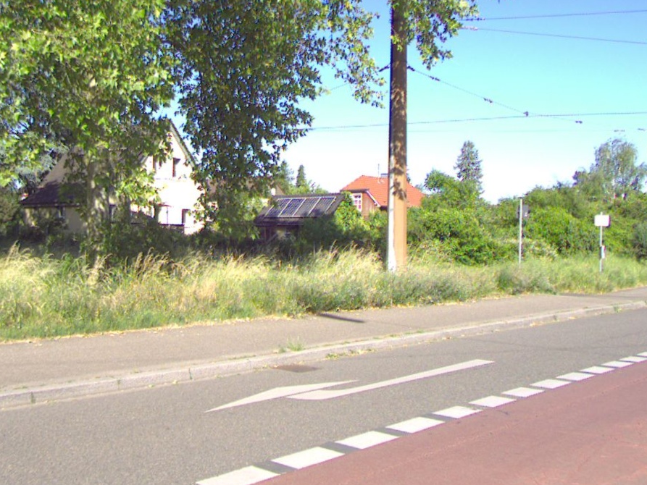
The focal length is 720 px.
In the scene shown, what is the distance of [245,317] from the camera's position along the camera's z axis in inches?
470

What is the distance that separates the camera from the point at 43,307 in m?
9.52

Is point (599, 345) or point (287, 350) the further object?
point (599, 345)

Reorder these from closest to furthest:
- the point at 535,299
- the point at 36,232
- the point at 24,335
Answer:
1. the point at 24,335
2. the point at 535,299
3. the point at 36,232

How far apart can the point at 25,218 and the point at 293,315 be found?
1379 inches

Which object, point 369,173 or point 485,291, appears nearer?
point 485,291

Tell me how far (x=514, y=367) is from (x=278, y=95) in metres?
8.91

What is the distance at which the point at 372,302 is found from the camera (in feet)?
49.4

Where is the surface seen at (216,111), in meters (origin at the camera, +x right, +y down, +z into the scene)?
(-2.91, -3.45, 19.42)

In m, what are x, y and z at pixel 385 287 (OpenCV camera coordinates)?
(1.20, 0.86, 15.15)

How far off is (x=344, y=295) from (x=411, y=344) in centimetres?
285

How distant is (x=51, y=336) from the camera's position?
8978 mm

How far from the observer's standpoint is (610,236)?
36.7 m

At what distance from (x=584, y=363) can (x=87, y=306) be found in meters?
6.49

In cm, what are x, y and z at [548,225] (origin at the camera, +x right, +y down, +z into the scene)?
(983, -75, 3528)

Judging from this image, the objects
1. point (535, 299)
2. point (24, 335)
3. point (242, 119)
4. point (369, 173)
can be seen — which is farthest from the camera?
point (369, 173)

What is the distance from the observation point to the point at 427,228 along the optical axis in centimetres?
2844

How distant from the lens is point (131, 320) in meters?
10.3

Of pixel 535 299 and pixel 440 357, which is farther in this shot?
pixel 535 299

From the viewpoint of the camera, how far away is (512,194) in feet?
141

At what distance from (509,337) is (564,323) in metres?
2.83

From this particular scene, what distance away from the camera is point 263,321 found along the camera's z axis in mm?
11670

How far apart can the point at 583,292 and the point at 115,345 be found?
15.5 meters
